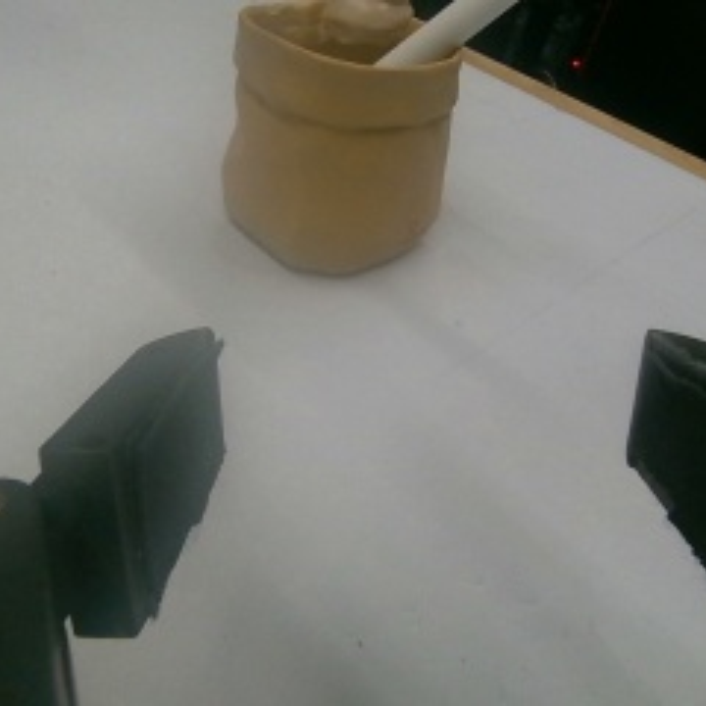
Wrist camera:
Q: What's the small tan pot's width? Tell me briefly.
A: The width of the small tan pot is 7.5cm.
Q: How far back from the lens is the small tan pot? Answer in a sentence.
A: The image puts the small tan pot at a depth of 20.2cm.
